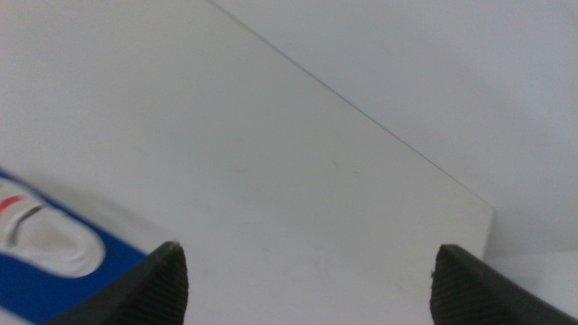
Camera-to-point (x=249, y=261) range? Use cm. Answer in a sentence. Its depth is about 46.1 centimetres.
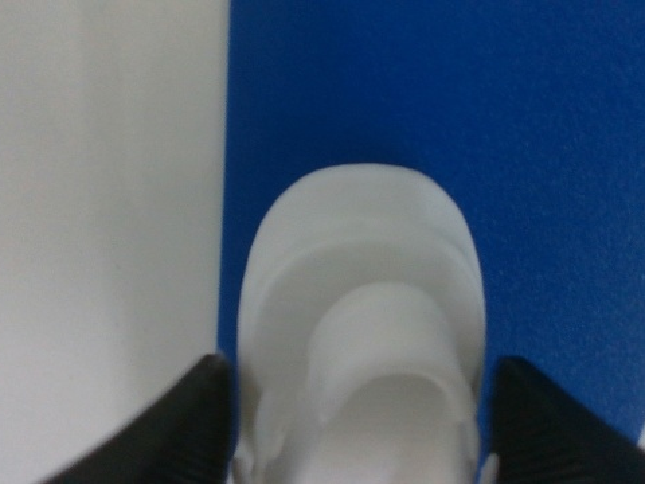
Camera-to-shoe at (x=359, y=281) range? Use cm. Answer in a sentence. Its depth is about 11.7 centimetres.
